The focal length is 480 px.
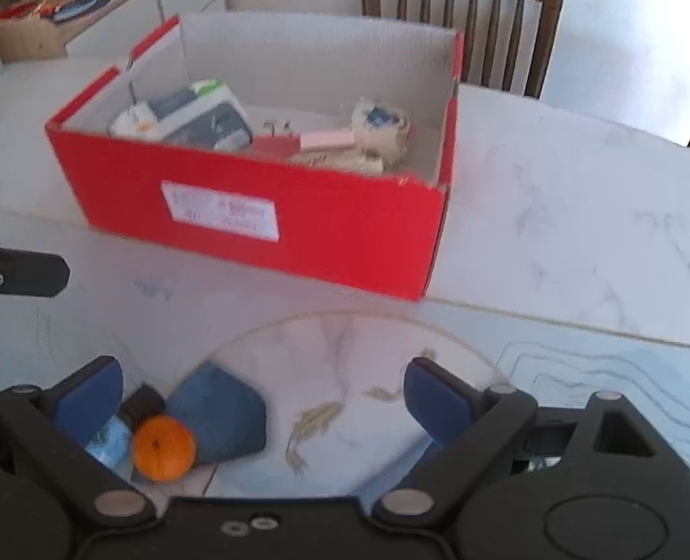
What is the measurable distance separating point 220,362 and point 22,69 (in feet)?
2.144

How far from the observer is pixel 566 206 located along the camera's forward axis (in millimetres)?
397

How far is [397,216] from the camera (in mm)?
270

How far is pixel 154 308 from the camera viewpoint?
0.329 meters

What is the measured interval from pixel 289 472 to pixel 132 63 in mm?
352

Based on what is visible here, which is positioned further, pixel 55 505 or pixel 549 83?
pixel 549 83

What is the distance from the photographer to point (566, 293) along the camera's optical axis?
34.2 cm

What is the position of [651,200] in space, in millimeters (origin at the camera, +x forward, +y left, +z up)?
(406, -305, 71)

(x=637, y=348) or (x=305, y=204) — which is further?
(x=637, y=348)

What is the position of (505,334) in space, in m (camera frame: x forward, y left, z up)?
(0.321, -0.111, -0.038)

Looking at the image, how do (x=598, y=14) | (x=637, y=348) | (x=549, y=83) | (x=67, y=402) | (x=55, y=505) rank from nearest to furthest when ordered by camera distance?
(x=55, y=505) < (x=67, y=402) < (x=637, y=348) < (x=598, y=14) < (x=549, y=83)

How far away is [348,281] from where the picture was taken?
1.102 ft

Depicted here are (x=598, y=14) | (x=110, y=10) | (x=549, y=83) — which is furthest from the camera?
(x=549, y=83)

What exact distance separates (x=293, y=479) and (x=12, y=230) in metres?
0.343

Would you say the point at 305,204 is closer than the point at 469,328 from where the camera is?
Yes

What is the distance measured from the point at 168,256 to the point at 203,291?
0.048m

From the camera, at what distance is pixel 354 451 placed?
271 millimetres

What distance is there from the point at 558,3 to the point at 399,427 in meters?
0.929

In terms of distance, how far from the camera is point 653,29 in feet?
2.906

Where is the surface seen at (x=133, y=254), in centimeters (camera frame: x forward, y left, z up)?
(36.1, 16.7, 1.9)

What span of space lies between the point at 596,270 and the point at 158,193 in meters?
0.336

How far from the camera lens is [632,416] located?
3.19 inches

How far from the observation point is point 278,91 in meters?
0.465
